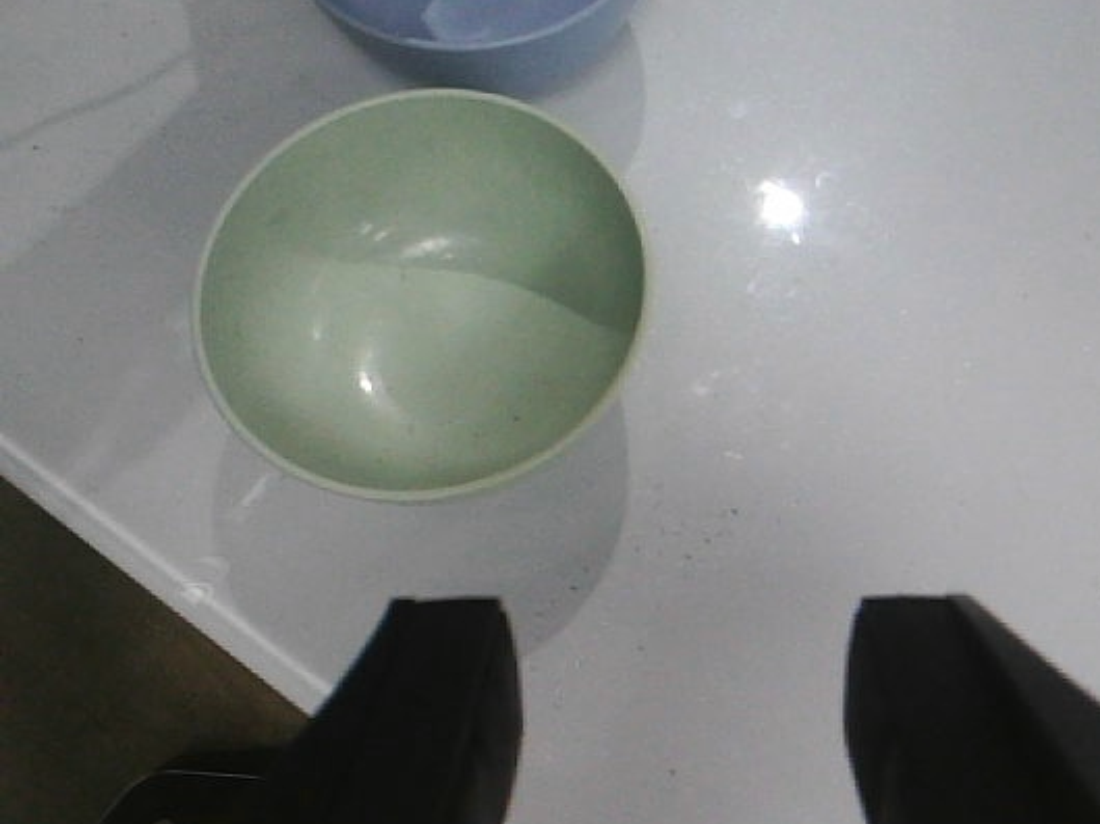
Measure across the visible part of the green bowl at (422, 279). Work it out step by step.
Actual size ≈ 12.9 cm
Opposite edges: (196, 294), (642, 294)
Apparent size = 642 − 196 = 446 px
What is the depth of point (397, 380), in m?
0.34
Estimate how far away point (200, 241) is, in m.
0.38
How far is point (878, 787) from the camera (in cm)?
10.1
